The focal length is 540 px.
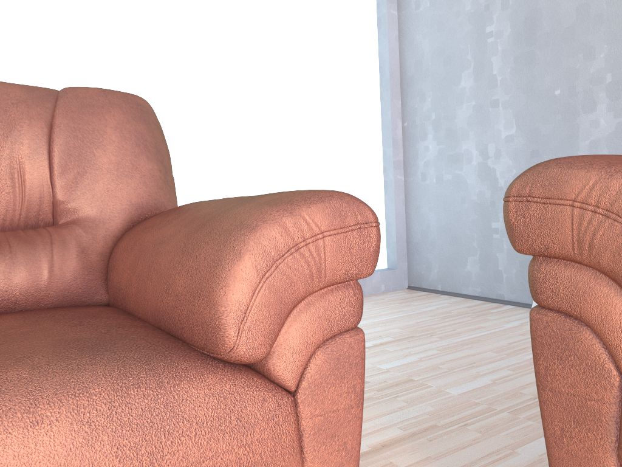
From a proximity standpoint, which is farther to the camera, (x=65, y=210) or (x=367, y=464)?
(x=367, y=464)

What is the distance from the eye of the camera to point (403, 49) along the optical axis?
11.3 feet

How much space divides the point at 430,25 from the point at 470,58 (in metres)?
0.39

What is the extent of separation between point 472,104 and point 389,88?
0.63m

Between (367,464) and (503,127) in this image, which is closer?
(367,464)

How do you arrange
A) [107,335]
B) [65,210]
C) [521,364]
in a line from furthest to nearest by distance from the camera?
[521,364] → [65,210] → [107,335]

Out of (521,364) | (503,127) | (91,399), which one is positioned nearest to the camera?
(91,399)

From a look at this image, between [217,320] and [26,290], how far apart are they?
19.5 inches

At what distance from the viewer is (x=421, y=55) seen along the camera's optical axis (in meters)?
3.30

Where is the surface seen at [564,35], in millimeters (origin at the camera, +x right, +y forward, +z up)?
(1191, 2530, 929)

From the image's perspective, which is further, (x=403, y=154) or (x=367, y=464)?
(x=403, y=154)

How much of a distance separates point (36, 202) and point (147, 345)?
22.6 inches

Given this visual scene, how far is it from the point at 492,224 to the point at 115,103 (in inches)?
87.5

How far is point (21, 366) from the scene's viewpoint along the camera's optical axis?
0.64m

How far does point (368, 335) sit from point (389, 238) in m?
1.25

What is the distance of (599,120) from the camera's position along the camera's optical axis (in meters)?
2.43

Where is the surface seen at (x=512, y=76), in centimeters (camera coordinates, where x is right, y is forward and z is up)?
(104, 278, 81)

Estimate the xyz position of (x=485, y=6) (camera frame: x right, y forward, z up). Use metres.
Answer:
(0.94, 2.89, 1.21)

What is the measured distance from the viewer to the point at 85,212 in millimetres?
1166

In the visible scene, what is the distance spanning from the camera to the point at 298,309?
0.74 metres

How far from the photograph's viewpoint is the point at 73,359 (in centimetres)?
66

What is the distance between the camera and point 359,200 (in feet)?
2.60

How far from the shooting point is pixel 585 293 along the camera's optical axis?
0.72 metres
